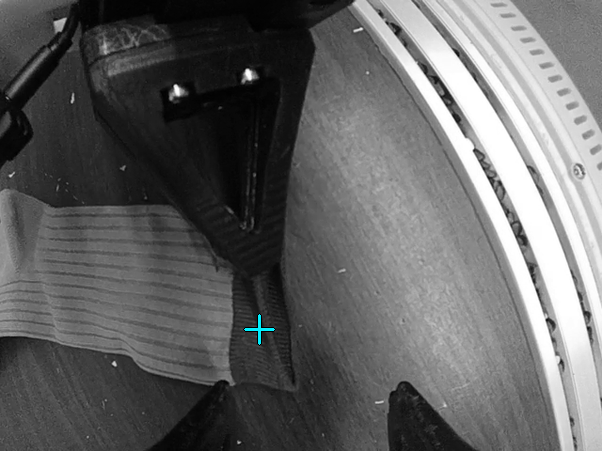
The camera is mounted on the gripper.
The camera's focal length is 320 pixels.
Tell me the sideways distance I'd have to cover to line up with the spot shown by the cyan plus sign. left 24 mm
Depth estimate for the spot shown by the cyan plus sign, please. roughly 136 mm
